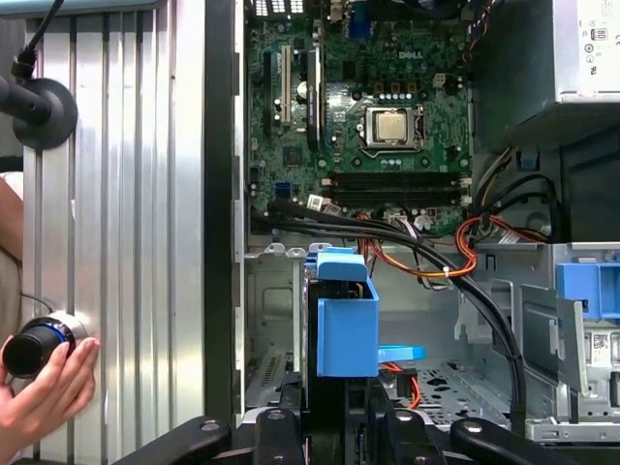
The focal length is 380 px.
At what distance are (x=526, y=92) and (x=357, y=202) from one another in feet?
0.602

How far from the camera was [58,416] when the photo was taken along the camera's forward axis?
409mm

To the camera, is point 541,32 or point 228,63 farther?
point 541,32

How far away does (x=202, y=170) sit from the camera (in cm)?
27.1

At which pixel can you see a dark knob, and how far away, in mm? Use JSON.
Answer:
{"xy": [33, 347], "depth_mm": 393}

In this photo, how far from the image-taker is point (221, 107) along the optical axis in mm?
270

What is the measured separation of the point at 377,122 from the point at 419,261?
0.160m

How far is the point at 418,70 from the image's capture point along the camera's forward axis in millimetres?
425

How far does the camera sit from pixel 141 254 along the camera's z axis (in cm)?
44.1

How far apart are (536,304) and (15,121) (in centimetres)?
56.1

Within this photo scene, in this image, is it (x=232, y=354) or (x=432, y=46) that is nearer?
(x=232, y=354)

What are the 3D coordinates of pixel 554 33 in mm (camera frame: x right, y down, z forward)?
(183, -152, 283)

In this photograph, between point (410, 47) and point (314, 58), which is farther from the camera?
point (410, 47)

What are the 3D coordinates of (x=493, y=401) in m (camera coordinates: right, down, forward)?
(0.162, 0.146, 0.336)

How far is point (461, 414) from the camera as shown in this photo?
1.016ft

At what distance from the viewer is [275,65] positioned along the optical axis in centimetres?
42.6

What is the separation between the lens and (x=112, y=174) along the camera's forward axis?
1.457 feet

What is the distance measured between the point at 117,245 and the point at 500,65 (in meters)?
0.450
